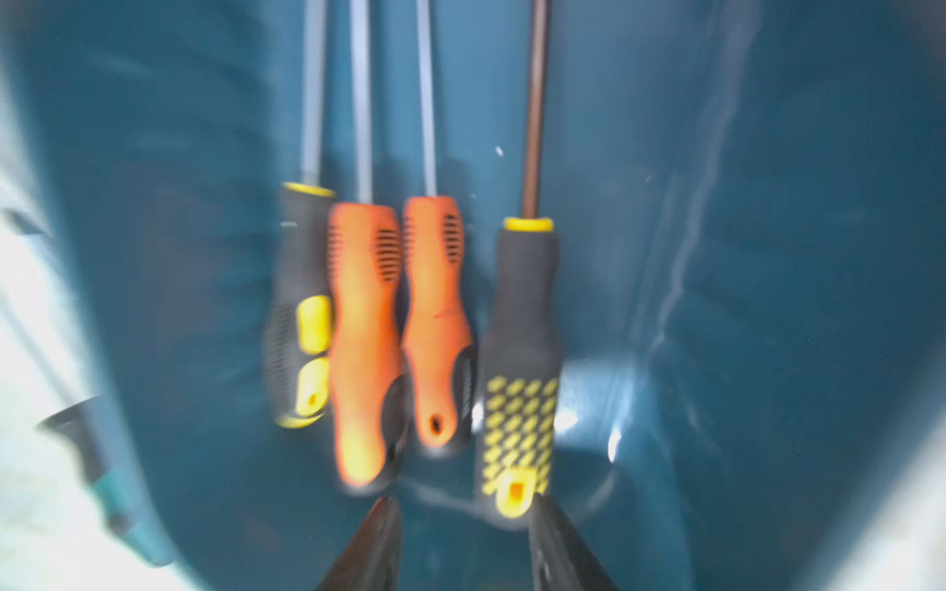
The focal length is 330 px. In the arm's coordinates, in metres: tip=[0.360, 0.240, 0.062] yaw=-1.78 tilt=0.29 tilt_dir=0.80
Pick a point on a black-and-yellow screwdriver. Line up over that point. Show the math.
Black-and-yellow screwdriver: at (520, 358)
Going straight down, the gripper lands at: (482, 456)
Error right in the image ~ 0.010 m
Error up in the image ~ 0.033 m
Image right, in the arm's axes = (cos(yaw), sin(yaw)) = (cos(-1.78), sin(-1.78)) = (-0.208, -0.978)
Image up, in the arm's axes = (-sin(yaw), cos(yaw)) = (0.978, -0.208)
Move = error right * image right + error up * image up = 0.010 * (-0.208, -0.978) + 0.033 * (0.978, -0.208) = (0.030, -0.017) m
Target = tip + move = (0.360, 0.240) + (0.030, -0.017) = (0.390, 0.223) m
Distance to move = sqrt(0.030**2 + (-0.017)**2) = 0.034 m
Lined up before moving (within 0.02 m)? 0.034 >= 0.02, so no
